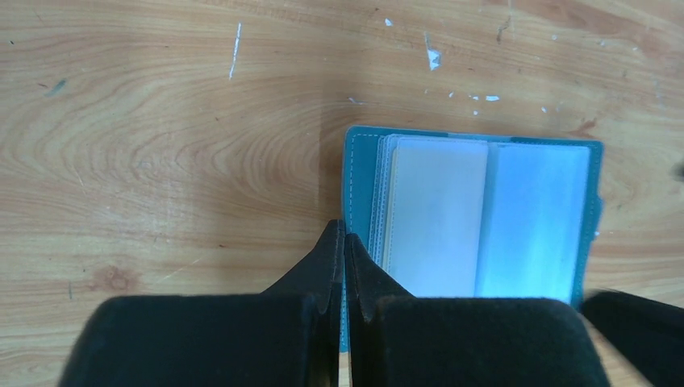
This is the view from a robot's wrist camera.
1. Would you say the point at x=60, y=197 lies more than 9.1 cm from where the camera is?
Yes.
2. Along the viewing direction, how far away is the point at x=113, y=239, in centimetres?
13.6
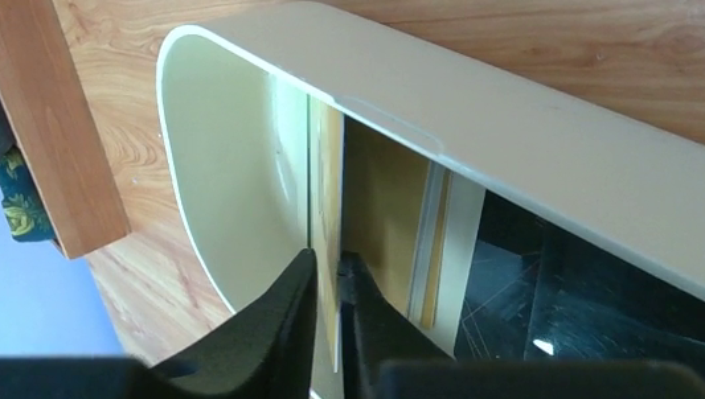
3. Would you say the point at x=561, y=160 lies more than 20 cm from where the camera is?
No.
4. Along the viewing direction, how far away is the point at x=204, y=190, in centimetres?
18.9
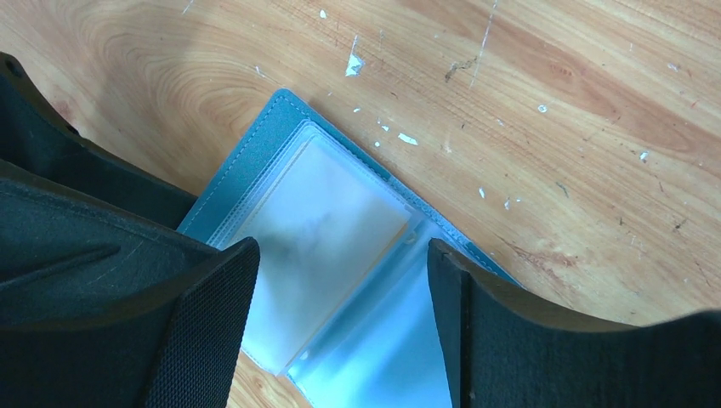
5. Would you say the point at x=598, y=145 lies more than 6 cm from where the camera is?
Yes.
6. Along the viewing direction, how far away is the point at x=464, y=45, in centimetres?
15.1
